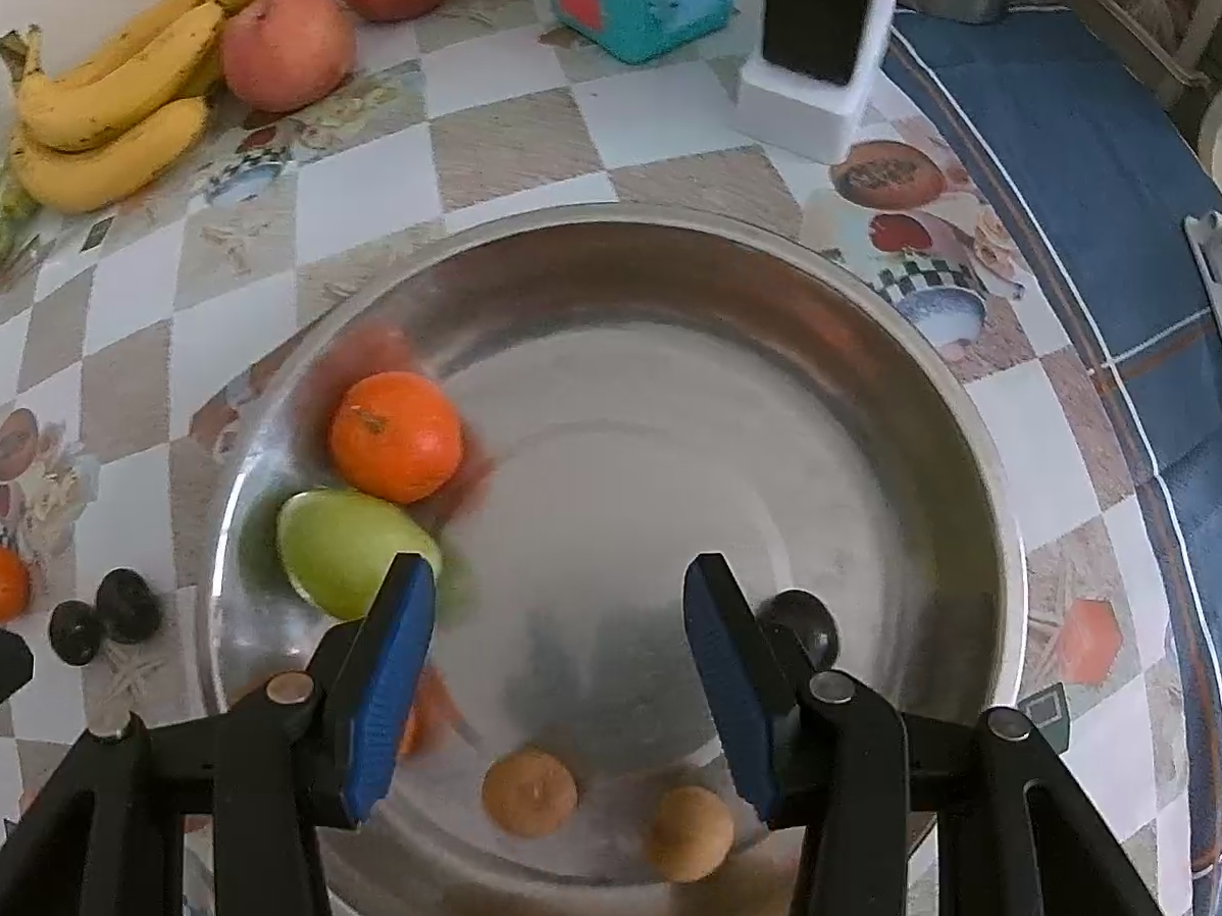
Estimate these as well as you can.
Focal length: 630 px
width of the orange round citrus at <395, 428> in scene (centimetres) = 4
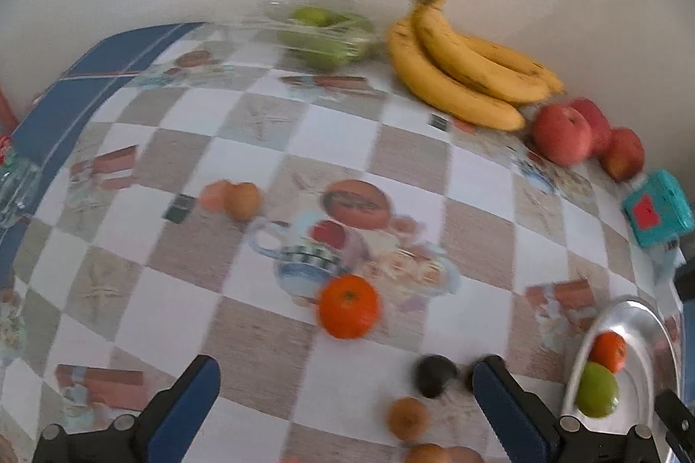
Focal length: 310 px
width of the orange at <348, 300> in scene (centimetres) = 4
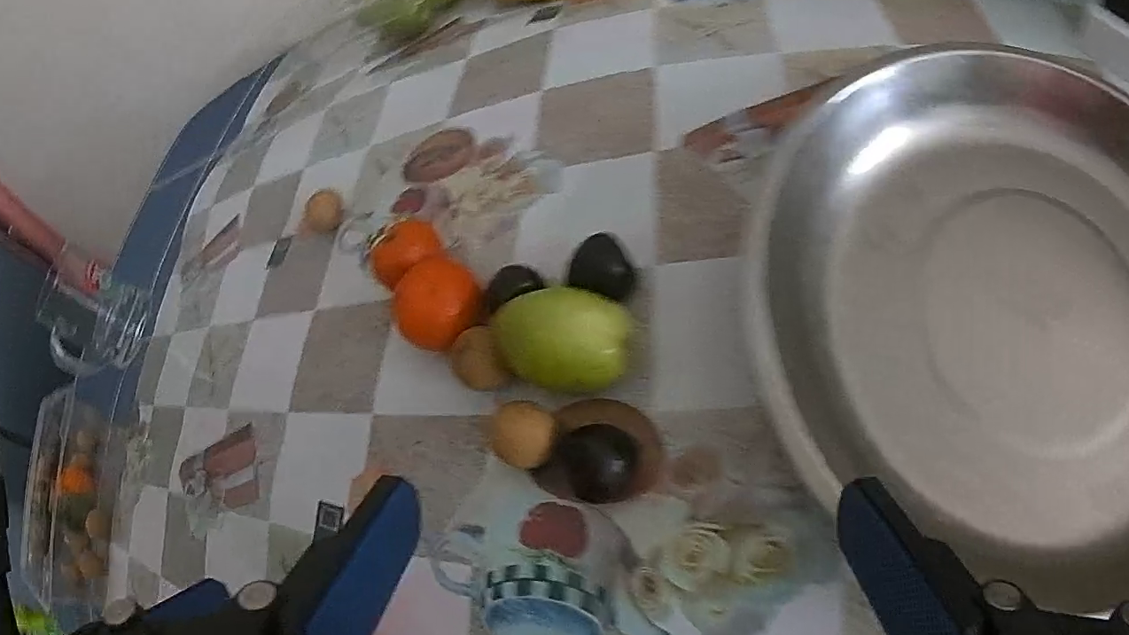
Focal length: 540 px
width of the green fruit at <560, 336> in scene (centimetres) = 4
